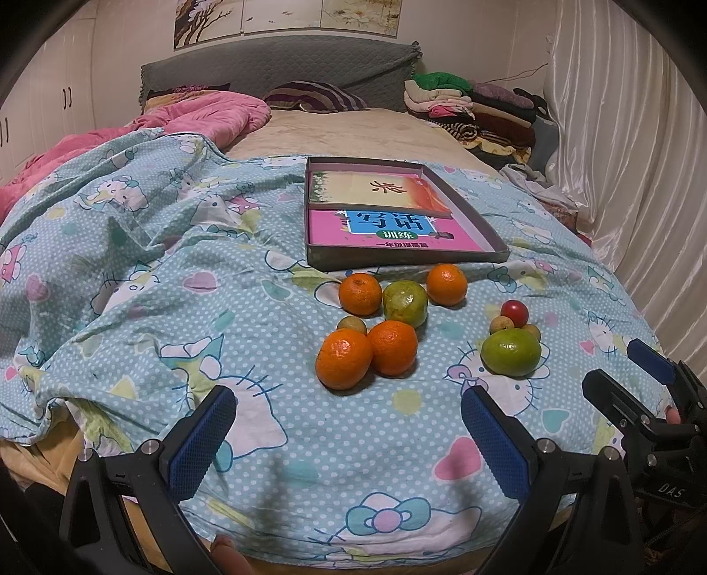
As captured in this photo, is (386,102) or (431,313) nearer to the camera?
(431,313)

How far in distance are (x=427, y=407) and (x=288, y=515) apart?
113mm

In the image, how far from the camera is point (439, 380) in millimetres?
184

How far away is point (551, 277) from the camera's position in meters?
0.269

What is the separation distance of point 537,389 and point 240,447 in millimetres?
232

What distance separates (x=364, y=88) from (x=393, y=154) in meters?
1.490

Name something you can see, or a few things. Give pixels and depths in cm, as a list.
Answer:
- green fruit (404, 302): 20.8 cm

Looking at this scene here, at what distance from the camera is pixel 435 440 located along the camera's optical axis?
155mm

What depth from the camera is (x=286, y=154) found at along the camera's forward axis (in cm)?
52.7

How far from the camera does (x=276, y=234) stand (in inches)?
11.24

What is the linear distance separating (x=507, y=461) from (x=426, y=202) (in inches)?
14.91

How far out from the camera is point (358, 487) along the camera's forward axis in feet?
0.441

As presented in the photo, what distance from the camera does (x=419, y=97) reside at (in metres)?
1.395

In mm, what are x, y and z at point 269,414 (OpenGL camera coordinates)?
(-50, -65, -154)

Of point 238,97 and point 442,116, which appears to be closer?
point 238,97

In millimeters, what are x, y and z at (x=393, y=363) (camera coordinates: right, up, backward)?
(30, -38, -185)

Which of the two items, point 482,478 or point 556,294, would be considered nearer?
point 482,478

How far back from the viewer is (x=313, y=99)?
1.157 m
